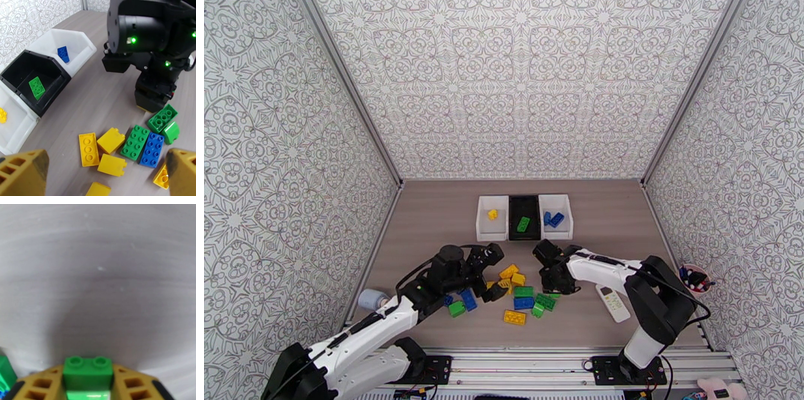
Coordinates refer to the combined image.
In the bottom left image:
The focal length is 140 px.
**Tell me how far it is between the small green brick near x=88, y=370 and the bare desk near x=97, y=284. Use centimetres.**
5.0 centimetres

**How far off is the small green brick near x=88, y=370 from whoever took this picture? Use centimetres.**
7.3 centimetres

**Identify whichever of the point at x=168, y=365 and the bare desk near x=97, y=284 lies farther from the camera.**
the point at x=168, y=365

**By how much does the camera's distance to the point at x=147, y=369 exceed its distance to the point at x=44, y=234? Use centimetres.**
3.4 centimetres

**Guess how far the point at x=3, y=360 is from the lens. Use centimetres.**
8.3 centimetres

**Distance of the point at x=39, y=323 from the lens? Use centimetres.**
7.7 centimetres

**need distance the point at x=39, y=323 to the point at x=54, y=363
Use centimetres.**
3.4 centimetres

